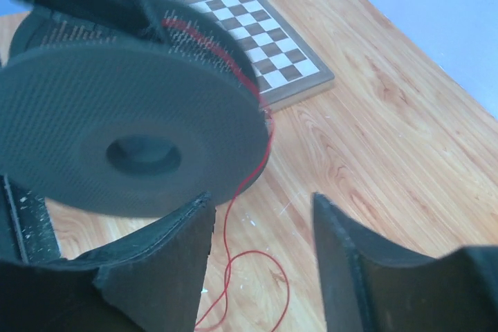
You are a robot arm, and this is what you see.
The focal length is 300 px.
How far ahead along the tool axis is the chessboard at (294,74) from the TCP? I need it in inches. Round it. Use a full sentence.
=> The forward distance from the fingertips along the gripper's axis to the chessboard at (294,74) is 14 inches.
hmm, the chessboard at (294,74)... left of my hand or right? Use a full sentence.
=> In the photo, the chessboard at (294,74) is found to the right of the gripper.
